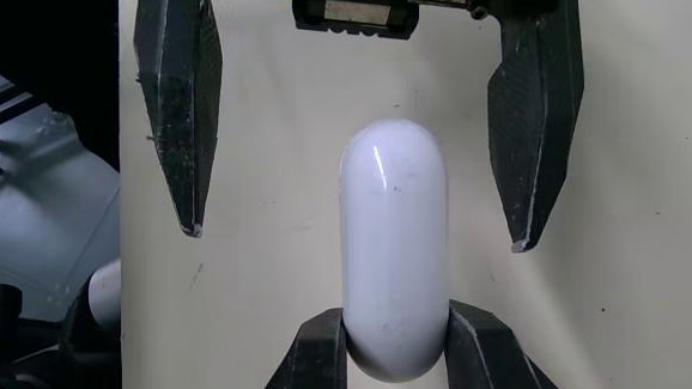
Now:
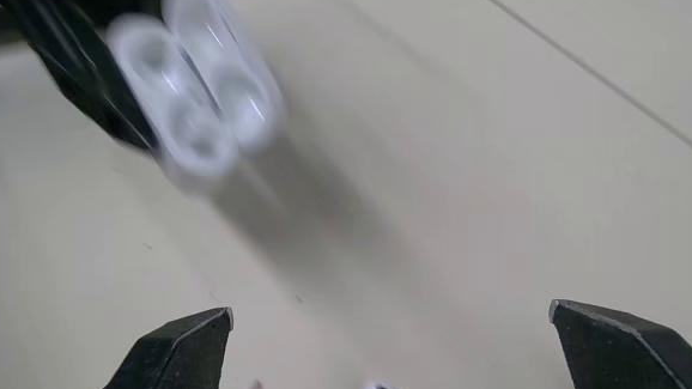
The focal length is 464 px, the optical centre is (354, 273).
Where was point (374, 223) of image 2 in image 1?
out of view
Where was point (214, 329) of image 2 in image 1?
on the gripper
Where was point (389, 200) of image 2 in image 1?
out of view
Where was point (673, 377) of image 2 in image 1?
on the gripper
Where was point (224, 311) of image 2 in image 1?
on the gripper
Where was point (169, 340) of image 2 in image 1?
on the gripper
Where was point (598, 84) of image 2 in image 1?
out of view
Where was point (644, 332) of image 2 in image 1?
on the gripper
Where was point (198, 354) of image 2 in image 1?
on the gripper
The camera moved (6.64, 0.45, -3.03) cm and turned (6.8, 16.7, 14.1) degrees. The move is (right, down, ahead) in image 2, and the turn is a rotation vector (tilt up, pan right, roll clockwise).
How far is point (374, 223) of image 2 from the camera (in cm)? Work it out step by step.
Match in image 1: out of view, so can't triangulate
Depth by eye ≈ 20.8 cm
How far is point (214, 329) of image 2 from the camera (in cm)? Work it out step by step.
Match in image 1: it moves with the camera, so can't triangulate
Depth by eye ≈ 9.4 cm
